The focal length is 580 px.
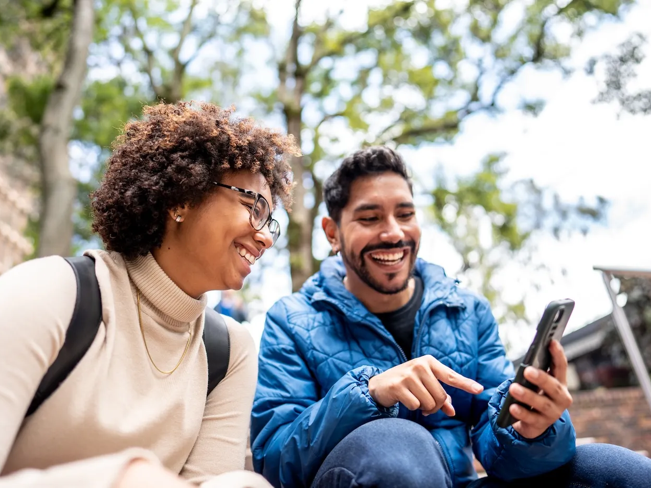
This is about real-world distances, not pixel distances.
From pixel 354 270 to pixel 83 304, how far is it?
117cm

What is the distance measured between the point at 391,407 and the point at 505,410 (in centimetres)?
30

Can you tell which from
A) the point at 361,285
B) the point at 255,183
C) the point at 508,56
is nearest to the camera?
the point at 255,183

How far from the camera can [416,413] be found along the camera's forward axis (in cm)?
183

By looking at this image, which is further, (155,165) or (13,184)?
(13,184)

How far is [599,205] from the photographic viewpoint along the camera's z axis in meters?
7.96

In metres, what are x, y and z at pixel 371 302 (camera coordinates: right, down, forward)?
(0.18, 0.22, 2.20)

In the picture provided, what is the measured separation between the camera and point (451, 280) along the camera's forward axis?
2.20 meters

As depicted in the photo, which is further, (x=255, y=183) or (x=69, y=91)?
(x=69, y=91)

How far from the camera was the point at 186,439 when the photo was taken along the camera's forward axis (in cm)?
150

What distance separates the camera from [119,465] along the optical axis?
35.7 inches

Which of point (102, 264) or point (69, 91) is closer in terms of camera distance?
point (102, 264)

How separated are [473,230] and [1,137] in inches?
300

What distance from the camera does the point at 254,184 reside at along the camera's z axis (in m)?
1.74

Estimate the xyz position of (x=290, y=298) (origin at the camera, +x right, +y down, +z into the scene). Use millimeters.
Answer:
(-131, 206, 2184)

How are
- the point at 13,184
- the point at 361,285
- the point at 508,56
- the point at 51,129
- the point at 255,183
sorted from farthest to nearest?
the point at 13,184 > the point at 508,56 > the point at 51,129 > the point at 361,285 > the point at 255,183

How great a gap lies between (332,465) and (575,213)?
7.75m

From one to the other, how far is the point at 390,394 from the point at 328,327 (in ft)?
2.00

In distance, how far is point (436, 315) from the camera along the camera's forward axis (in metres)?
2.04

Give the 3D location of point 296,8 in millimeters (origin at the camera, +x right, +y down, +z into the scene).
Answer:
(-422, -3487, 8565)

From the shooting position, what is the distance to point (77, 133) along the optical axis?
33.1 feet

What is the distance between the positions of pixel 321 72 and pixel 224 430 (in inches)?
343

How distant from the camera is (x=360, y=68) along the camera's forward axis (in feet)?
31.2
